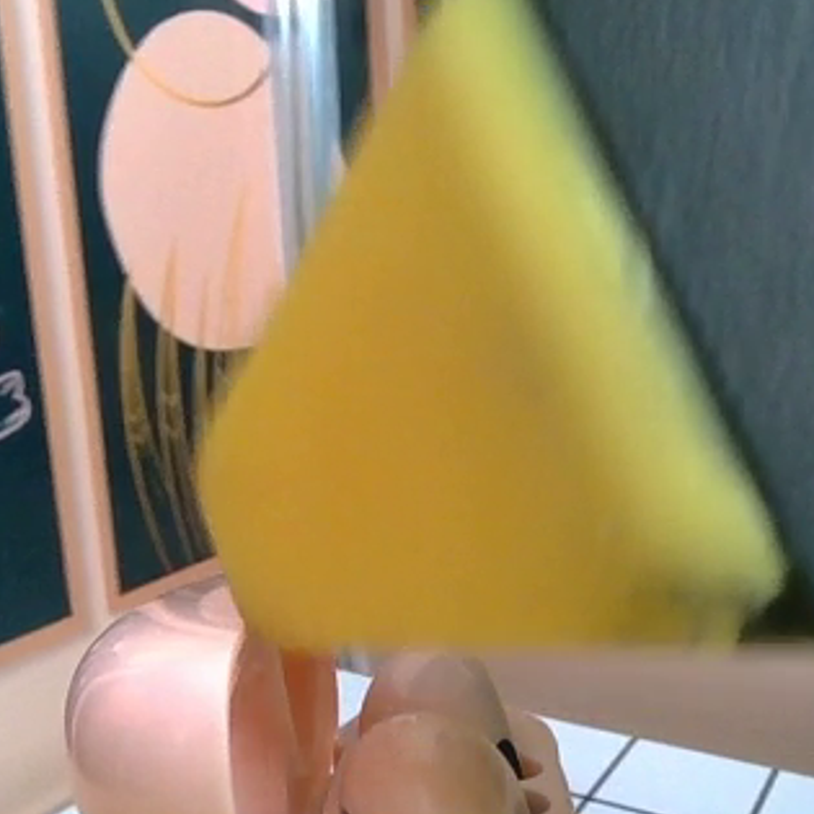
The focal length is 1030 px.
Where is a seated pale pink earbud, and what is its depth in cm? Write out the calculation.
Location: (430, 799)
Edge pixels: (339, 804), (523, 804)
Apparent size = 523 - 339 = 184 px
Actual size: about 1.3 cm
Distance from the camera = focal length * actual size / apparent size = 1030 * 1.3 / 184 = 7.3 cm
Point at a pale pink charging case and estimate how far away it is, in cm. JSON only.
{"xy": [202, 732], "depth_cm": 6.8}
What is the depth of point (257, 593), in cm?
6.6
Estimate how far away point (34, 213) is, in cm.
64.5
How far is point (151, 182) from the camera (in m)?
0.72
